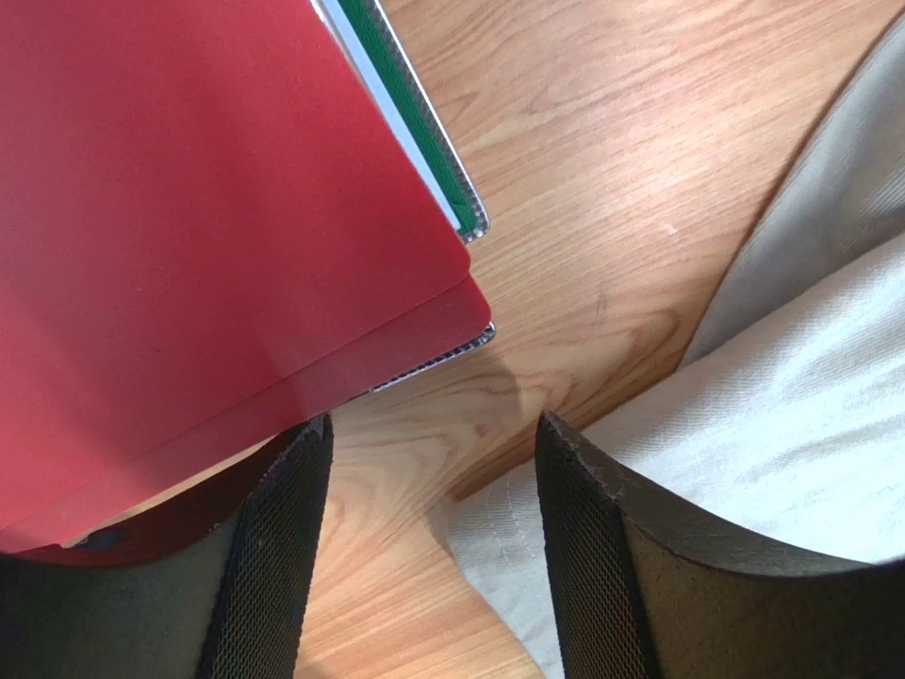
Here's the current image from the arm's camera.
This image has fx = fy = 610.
Operator: If the frame stays fixed, which way must the picture move to put the red plastic folder at (x=147, y=257) in the centre, left or right? Return JSON.
Robot: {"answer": "right"}
Operator: Turning the image 90 degrees counterclockwise, in which half would the cloth at (x=834, y=422) land, bottom or top? Return JSON.
Robot: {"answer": "top"}
